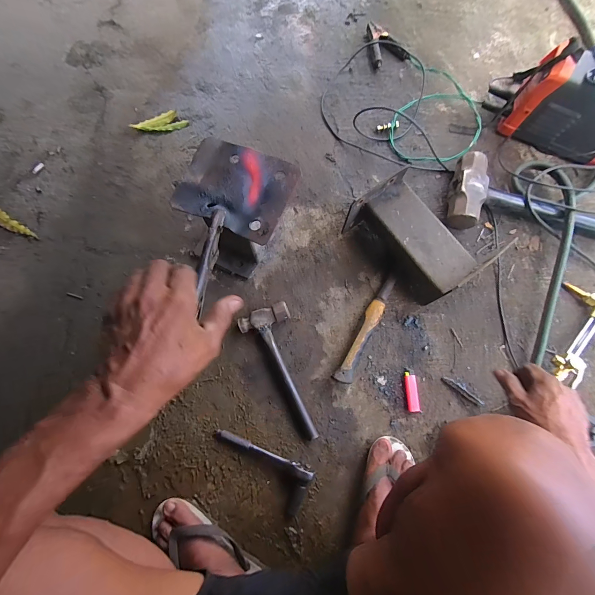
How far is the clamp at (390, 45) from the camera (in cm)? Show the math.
Edge pixels: (367, 24), (381, 66)
Real size ≈ 11.8 cm
Apparent size = √((381 − 367)² + (66 − 24)²) = 44 px
Focal length ≈ 310 px
Distance = focal length × real size / apparent size = 310 × 11.8 / 44 = 83.1 cm
